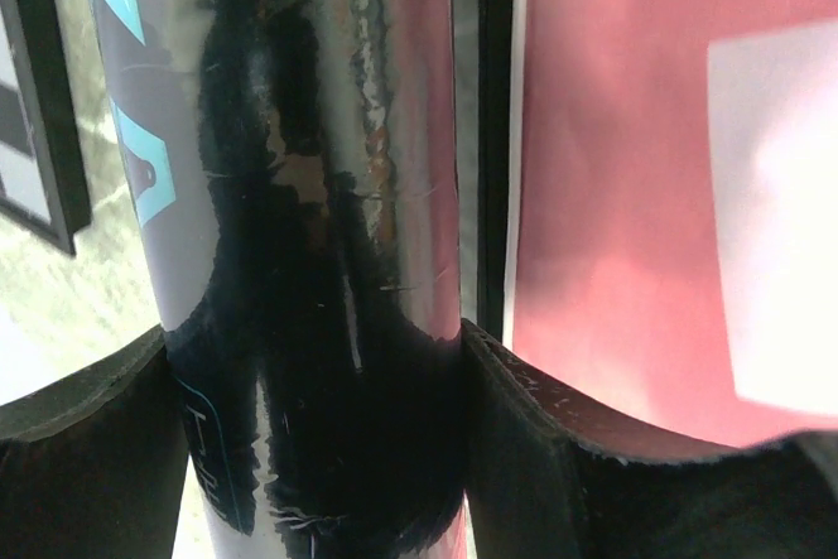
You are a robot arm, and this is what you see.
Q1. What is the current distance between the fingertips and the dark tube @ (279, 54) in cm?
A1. 8.7 centimetres

